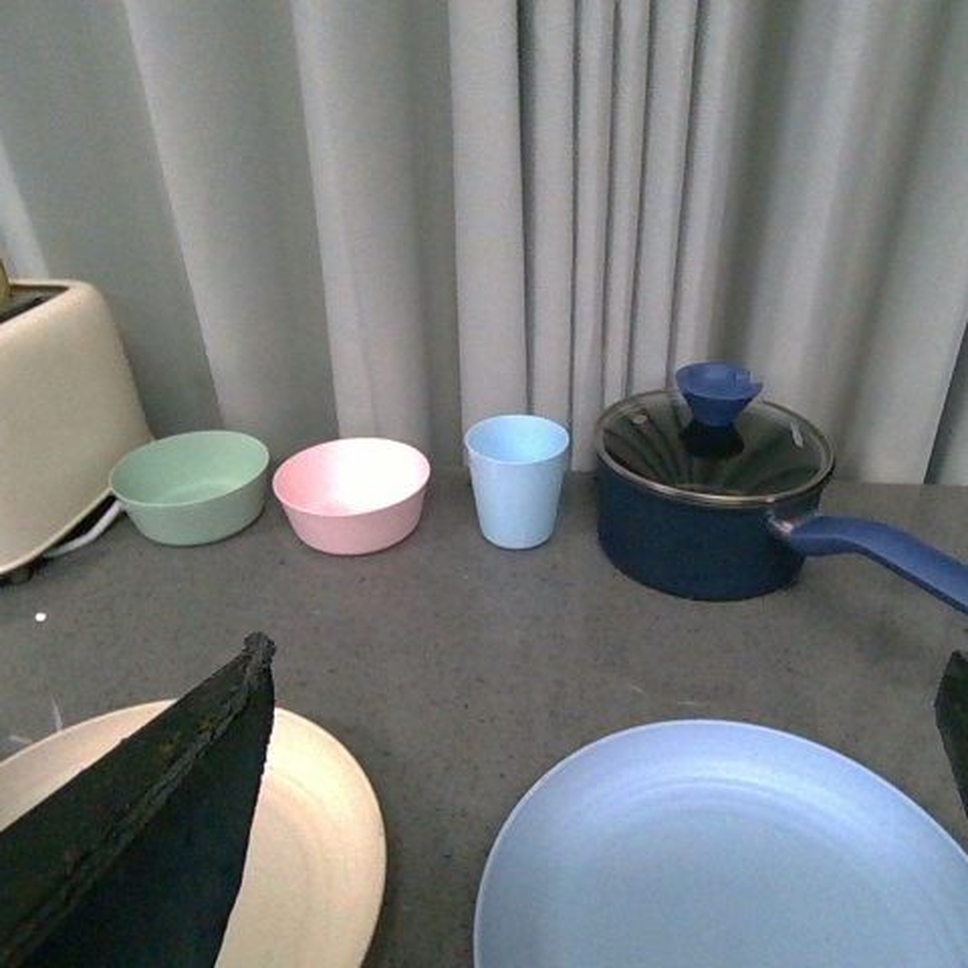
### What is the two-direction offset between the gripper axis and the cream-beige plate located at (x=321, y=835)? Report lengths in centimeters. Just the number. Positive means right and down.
(-10.8, 25.8)

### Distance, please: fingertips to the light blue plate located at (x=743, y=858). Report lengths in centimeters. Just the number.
32.8

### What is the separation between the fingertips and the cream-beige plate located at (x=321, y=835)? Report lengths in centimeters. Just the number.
32.7

